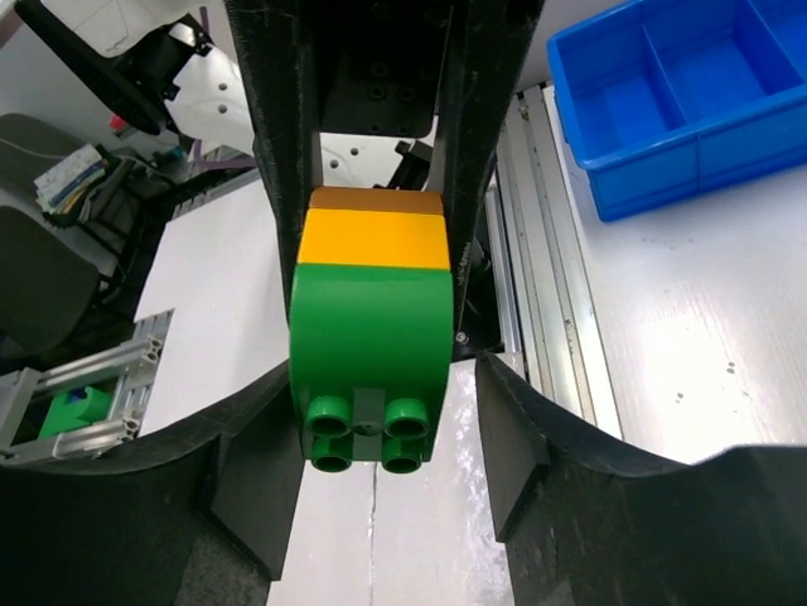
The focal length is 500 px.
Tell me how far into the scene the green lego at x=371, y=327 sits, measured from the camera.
0.096 m

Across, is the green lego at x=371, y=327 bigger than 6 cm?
Nope

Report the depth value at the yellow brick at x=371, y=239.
0.106 m

